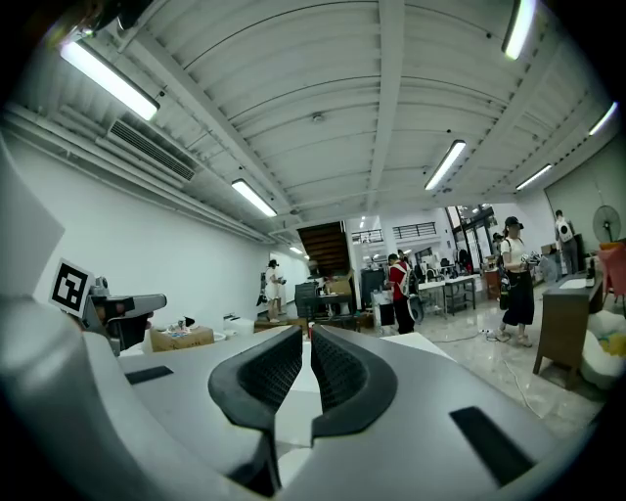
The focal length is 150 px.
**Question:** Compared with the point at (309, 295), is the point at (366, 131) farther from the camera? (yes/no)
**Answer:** No.

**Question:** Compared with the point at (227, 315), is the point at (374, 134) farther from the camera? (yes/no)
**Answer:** No.

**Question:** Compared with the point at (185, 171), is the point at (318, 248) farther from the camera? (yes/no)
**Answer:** Yes.

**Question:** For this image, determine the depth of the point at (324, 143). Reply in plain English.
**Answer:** Roughly 1.65 meters from the viewpoint.

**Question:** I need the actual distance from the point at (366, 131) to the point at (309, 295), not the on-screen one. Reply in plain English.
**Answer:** I get 3.30 meters.

